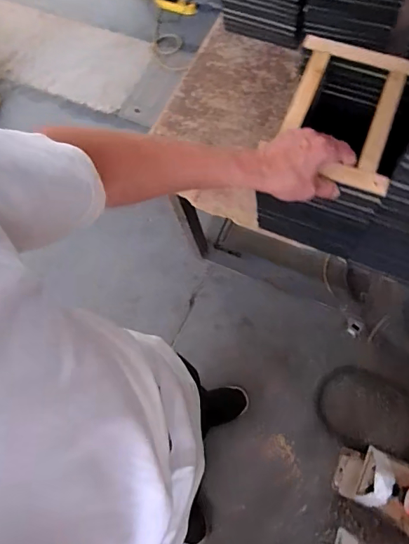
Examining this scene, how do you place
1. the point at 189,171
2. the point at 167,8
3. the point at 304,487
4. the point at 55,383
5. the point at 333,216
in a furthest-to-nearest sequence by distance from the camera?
1. the point at 167,8
2. the point at 304,487
3. the point at 333,216
4. the point at 189,171
5. the point at 55,383

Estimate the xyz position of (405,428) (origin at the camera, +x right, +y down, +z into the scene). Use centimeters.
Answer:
(66.3, 50.5, 137.3)

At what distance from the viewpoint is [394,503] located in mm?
1033

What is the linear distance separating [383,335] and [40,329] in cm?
139.3

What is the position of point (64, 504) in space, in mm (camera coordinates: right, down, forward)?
(-84, 141, 280)

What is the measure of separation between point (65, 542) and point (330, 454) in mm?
1298

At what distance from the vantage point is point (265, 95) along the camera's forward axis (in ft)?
3.22

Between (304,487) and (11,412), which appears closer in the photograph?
(11,412)

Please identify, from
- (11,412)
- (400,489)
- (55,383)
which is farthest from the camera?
(400,489)

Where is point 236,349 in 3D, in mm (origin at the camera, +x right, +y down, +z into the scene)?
(120, 266, 1522)

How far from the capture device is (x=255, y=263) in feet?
4.93

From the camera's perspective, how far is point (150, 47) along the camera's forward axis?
2191 mm

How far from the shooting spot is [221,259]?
1492 mm

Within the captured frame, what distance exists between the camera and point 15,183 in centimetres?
30.1

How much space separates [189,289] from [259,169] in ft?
3.63

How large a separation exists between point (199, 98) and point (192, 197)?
299mm

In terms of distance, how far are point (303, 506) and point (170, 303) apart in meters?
0.78

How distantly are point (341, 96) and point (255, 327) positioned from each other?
38.62 inches

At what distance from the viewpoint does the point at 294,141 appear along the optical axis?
497 mm

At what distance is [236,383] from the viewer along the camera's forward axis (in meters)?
1.48

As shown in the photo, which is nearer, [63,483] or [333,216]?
[63,483]

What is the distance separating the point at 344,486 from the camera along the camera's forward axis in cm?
125.5

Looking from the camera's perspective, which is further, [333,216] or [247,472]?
[247,472]
